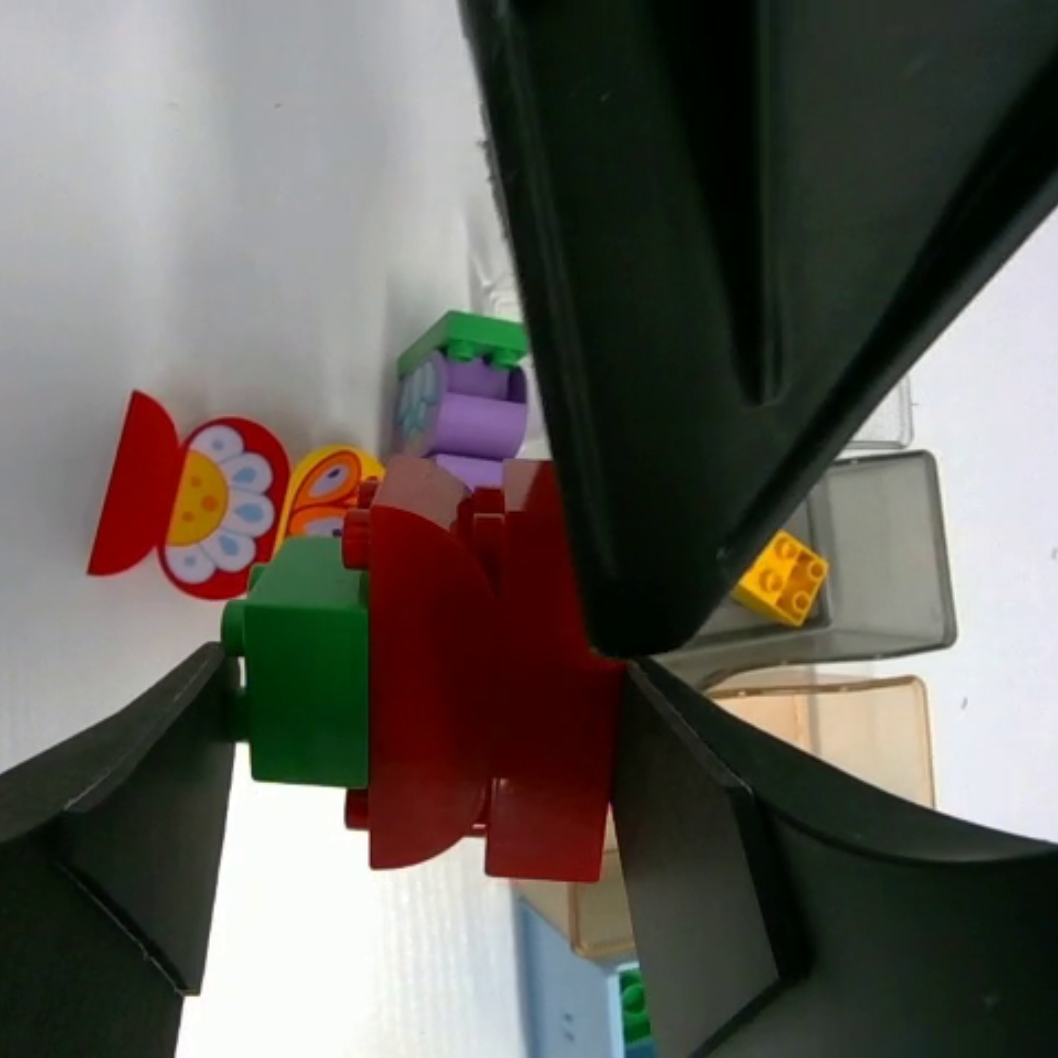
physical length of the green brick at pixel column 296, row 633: 4.0 centimeters
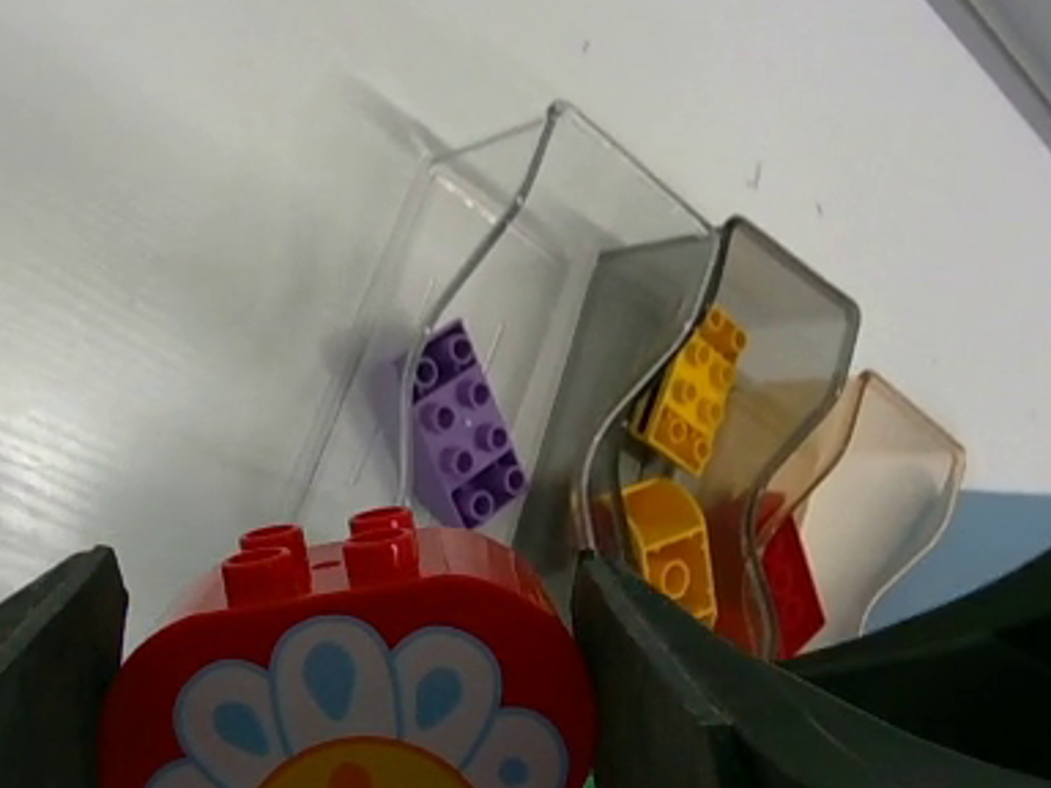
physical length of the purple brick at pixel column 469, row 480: 5.8 centimeters
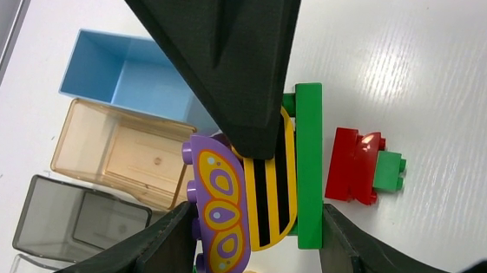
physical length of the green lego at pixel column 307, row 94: 6.3 centimeters
